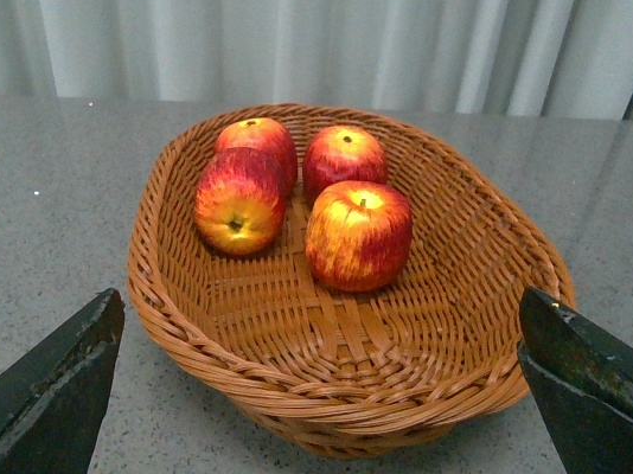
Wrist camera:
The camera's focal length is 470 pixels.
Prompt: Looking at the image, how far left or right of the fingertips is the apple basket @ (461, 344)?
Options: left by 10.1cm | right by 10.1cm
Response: right by 10.1cm

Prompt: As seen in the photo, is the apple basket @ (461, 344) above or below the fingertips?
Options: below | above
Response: below

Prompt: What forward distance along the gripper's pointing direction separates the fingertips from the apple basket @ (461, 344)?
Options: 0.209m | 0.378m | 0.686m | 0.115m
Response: 0.115m

